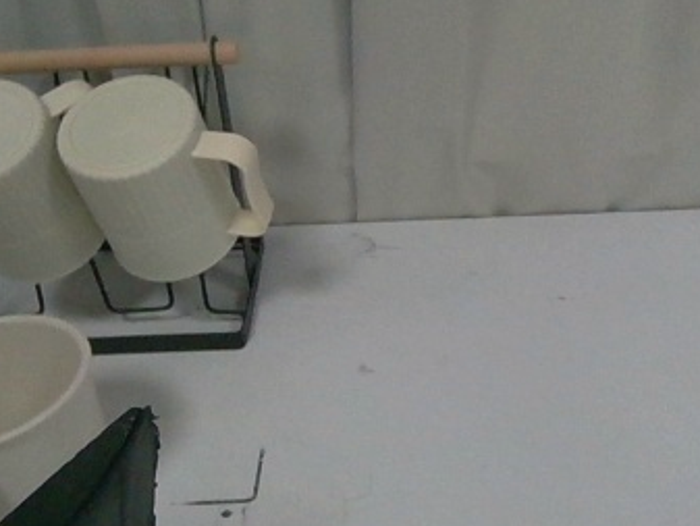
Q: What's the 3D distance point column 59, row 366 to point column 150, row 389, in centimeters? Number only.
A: 9.2
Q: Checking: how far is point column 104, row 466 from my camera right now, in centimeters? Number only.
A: 8.7
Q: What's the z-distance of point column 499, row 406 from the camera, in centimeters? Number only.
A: 47.1
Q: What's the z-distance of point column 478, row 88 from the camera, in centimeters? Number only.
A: 56.5
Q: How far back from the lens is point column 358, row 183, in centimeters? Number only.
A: 62.3
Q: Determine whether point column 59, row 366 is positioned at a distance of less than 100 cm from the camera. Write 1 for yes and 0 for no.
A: 1
